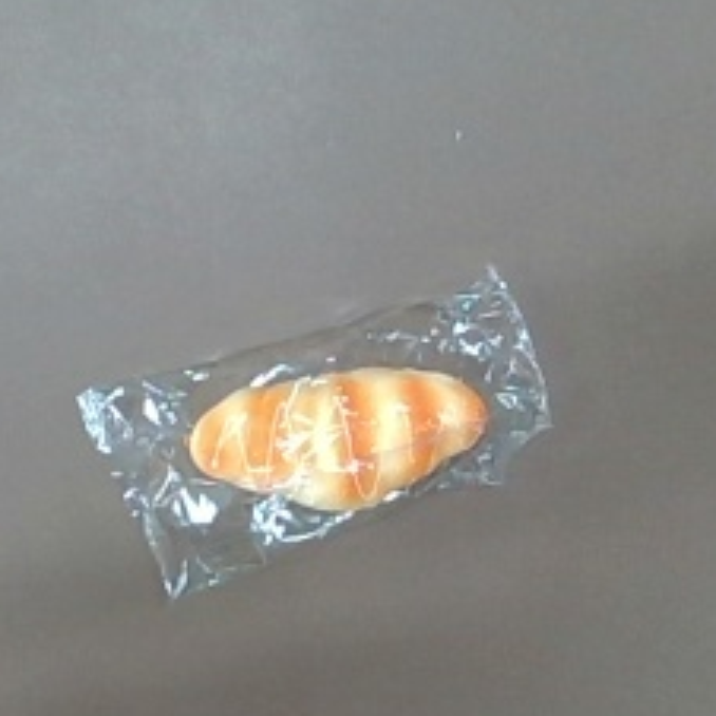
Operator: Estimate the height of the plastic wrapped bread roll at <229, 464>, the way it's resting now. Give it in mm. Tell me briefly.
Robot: Its top is 27 millimetres up.
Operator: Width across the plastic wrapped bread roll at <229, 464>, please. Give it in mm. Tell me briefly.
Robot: It measures about 88 millimetres.
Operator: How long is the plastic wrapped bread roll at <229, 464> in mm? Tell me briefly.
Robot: close to 201 millimetres
